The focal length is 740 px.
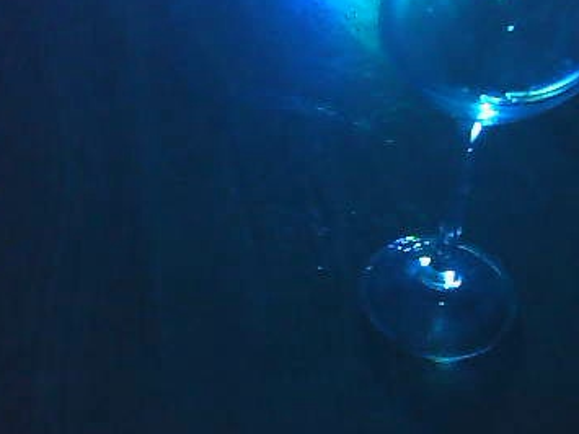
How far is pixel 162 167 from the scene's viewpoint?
42.2cm

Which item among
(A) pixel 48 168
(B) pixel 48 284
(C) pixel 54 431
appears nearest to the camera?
(C) pixel 54 431

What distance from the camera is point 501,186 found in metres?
0.41

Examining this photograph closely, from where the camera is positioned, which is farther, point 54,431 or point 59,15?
point 59,15

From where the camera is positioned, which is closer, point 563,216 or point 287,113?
point 563,216

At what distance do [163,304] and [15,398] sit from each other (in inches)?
2.79

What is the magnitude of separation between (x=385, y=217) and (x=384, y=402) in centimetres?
11.1

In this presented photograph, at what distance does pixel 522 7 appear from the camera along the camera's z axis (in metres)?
0.21

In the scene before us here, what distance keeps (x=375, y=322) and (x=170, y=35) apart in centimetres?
27.6

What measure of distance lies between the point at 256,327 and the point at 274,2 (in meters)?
0.29

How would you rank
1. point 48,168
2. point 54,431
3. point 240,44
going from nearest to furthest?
point 54,431, point 48,168, point 240,44

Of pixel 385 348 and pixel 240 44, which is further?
pixel 240 44

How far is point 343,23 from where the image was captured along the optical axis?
0.53m

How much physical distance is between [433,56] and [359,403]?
6.07 inches

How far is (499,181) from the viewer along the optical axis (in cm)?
40.8

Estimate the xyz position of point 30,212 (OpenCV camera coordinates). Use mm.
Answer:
(-131, -2, 399)

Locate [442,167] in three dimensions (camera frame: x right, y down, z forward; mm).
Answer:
(88, -29, 418)

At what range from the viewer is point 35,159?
42.9 cm

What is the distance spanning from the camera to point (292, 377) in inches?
12.67

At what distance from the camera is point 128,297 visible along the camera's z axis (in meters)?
0.36

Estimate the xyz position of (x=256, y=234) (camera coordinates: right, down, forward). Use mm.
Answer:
(-16, 9, 384)

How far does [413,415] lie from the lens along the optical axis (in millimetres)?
307

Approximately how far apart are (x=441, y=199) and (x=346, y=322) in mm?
100
